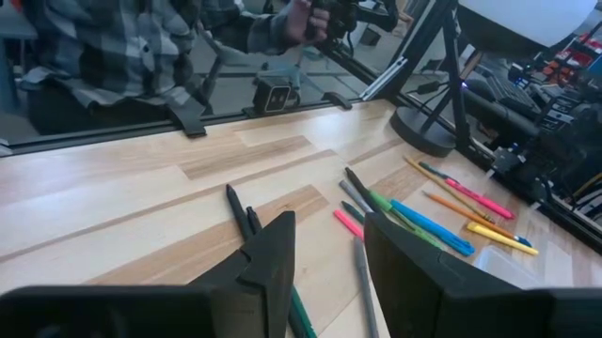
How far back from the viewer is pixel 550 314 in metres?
0.037

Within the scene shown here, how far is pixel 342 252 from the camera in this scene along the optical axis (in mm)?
330

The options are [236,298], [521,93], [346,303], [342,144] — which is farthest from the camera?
[521,93]

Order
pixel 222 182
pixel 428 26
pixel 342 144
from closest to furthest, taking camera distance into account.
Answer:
pixel 222 182 → pixel 342 144 → pixel 428 26

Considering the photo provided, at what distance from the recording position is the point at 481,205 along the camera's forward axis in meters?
0.554

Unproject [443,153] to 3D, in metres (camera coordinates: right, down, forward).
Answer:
(0.298, -0.038, 0.641)

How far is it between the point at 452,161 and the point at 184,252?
59.0 cm

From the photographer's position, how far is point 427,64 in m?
0.756

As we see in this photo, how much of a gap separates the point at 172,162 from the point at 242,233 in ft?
0.367

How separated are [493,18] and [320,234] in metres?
0.458

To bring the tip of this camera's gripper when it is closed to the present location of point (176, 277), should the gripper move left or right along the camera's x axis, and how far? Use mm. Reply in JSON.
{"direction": "left", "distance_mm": 109}

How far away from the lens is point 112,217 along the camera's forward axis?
255mm

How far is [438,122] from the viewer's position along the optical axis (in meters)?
0.768

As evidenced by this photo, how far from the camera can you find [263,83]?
1.483 feet

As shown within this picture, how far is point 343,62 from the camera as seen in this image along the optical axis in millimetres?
858

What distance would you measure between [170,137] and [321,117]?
0.932 feet

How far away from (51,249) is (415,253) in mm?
256

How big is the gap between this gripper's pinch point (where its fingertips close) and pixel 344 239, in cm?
24.8

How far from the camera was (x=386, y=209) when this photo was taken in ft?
1.365

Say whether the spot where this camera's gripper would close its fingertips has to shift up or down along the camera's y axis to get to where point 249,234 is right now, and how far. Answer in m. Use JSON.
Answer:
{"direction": "down", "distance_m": 0.042}

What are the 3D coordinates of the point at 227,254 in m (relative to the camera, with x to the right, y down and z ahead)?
(-0.066, 0.075, 0.273)

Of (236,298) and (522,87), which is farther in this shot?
(522,87)

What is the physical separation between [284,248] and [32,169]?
28.9 cm

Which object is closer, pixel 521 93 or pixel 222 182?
pixel 222 182

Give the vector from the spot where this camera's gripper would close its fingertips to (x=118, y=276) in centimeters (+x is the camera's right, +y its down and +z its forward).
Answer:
(-14.5, 5.9, 11.4)

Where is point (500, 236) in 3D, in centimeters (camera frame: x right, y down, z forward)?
(31.5, 10.2, 47.9)
